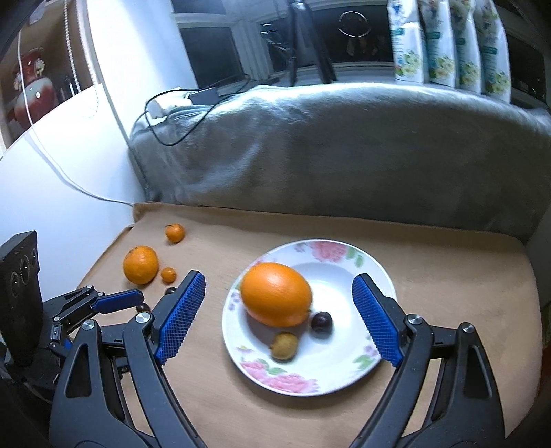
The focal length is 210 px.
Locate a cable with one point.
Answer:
(64, 174)

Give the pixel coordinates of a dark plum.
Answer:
(322, 321)

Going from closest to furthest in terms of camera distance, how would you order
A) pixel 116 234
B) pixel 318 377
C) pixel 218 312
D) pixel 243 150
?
pixel 318 377, pixel 218 312, pixel 243 150, pixel 116 234

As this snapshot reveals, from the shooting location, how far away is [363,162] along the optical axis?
0.734 ft

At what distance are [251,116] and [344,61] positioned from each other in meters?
0.820

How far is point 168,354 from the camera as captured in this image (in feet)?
0.201

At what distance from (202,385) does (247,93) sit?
0.365 metres

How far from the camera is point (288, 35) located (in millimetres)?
243

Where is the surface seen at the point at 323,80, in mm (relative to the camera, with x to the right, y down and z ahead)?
(69, -202, 262)

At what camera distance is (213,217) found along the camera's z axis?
0.397 m

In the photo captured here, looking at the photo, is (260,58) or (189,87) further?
(260,58)

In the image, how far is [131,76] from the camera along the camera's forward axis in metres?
0.367

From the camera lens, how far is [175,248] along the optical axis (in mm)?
361

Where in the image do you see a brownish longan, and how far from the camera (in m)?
[283,345], 0.173 m

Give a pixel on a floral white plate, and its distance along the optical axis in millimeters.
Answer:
(344, 275), 226 millimeters

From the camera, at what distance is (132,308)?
27.0 cm

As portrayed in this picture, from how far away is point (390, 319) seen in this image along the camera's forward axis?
0.228ft

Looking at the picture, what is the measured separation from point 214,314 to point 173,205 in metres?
0.297

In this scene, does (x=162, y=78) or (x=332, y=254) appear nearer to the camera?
(x=332, y=254)

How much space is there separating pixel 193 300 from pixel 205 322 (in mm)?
173

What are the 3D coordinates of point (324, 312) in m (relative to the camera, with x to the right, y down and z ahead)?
(0.048, 0.095, 0.194)
